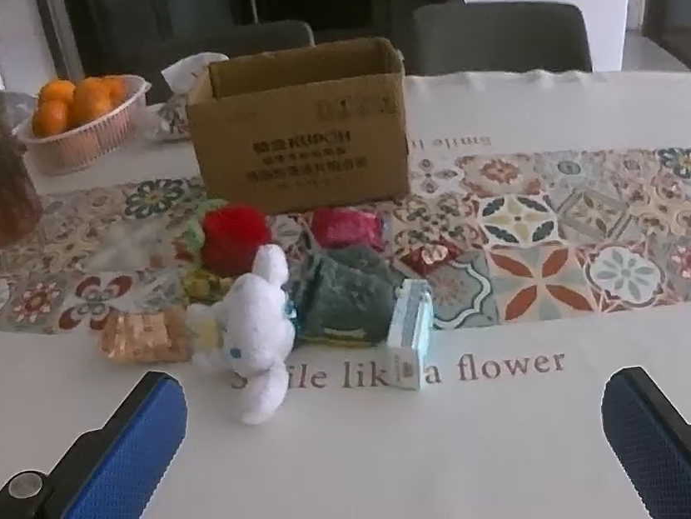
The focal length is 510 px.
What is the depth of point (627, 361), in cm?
38.9
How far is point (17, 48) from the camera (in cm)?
157.3
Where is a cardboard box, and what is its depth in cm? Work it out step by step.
Location: (303, 128)
Edge pixels: (192, 141), (404, 115)
Size in pixels = √((404 - 192)² + (141 - 115)²) = 214 px
Actual size ≈ 22.8 cm
Depth = focal length × actual size / size in pixels = 510 × 22.8 / 214 = 54.3 cm
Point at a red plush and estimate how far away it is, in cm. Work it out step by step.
Location: (234, 229)
Edge pixels: (205, 240), (271, 242)
Size in pixels = √((271 - 205)² + (242 - 240)²) = 66 px
Actual size ≈ 6.6 cm
Depth = focal length × actual size / size in pixels = 510 × 6.6 / 66 = 51.0 cm
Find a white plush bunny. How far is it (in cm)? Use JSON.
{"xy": [257, 338], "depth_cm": 36.0}
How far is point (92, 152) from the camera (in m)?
0.739
